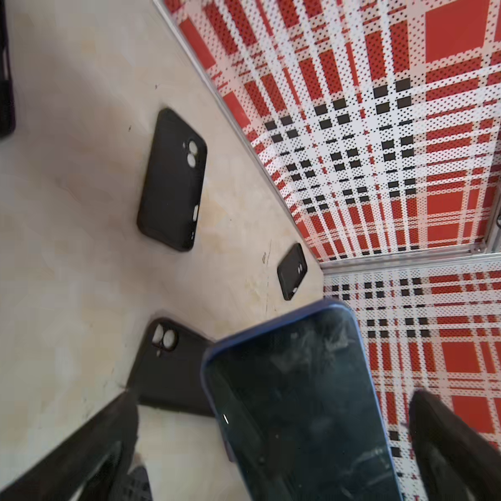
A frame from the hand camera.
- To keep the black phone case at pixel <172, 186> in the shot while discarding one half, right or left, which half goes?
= right
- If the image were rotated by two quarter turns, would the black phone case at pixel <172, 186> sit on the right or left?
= right
